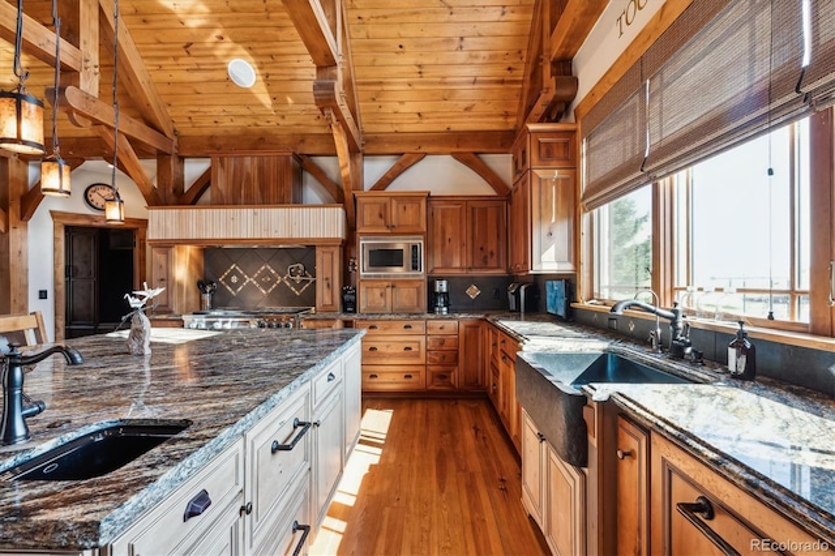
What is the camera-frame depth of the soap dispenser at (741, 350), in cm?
131.4
